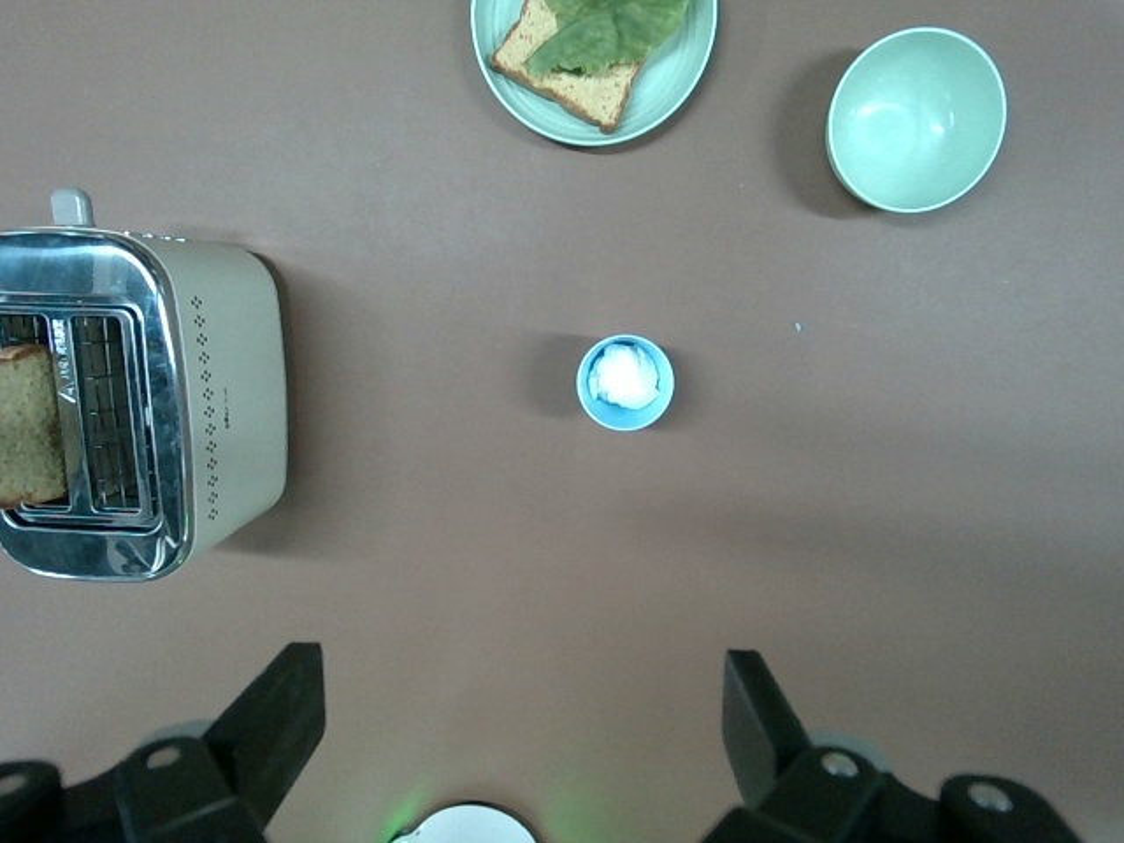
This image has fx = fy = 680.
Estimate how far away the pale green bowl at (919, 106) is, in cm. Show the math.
True span: about 13.4 cm
Edges: (828, 119), (1005, 119)
Span in pixels = 1005 - 828 = 177 px
Distance = focal length * true span / span in pixels = 680 * 13.4 / 177 = 51.5 cm
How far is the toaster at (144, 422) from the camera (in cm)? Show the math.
True span: about 25.1 cm
Edges: (144, 234), (144, 578)
Span in pixels = 578 - 234 = 344 px
Distance = focal length * true span / span in pixels = 680 * 25.1 / 344 = 49.6 cm
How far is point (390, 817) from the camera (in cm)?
72.8
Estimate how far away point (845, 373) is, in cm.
61.6
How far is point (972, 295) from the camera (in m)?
0.60
